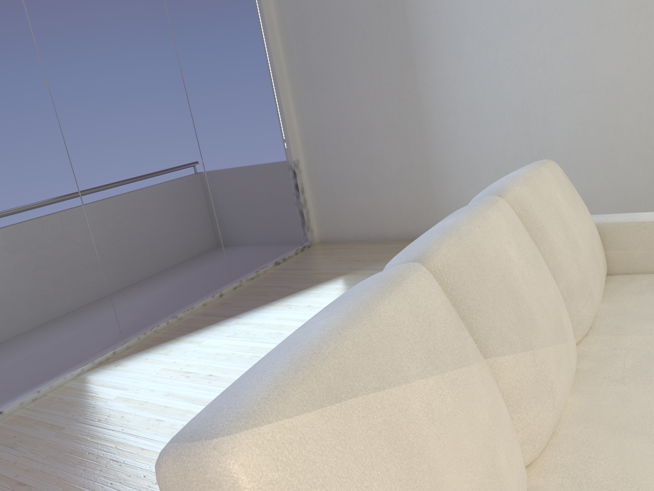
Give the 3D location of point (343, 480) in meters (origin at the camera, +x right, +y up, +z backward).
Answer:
(0.02, -0.29, -0.71)

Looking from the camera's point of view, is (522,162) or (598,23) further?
(522,162)

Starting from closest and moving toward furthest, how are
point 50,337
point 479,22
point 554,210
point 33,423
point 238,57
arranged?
1. point 554,210
2. point 33,423
3. point 50,337
4. point 479,22
5. point 238,57

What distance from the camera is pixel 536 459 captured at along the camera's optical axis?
121cm

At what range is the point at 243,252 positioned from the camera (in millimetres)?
4319

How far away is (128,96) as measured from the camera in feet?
11.4

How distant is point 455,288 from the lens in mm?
1157

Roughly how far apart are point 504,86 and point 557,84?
0.34 metres

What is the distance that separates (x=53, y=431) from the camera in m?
2.54

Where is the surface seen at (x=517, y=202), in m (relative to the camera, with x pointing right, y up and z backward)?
(0.55, 0.12, -1.63)

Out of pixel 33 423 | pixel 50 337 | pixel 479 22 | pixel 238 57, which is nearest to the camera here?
pixel 33 423

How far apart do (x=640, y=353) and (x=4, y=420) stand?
276 centimetres

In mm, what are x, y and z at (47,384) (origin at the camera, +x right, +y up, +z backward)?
(-1479, -735, -2997)

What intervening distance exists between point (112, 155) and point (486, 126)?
8.27 feet

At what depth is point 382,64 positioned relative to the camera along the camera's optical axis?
4286mm

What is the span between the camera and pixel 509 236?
1408 millimetres

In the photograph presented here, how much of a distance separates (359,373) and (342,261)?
3554mm

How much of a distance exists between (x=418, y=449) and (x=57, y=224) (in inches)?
110

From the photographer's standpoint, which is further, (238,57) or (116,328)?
(238,57)

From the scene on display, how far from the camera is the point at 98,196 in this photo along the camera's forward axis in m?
3.29

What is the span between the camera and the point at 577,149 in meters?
3.75

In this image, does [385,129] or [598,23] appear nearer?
[598,23]

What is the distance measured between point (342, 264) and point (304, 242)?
0.78m
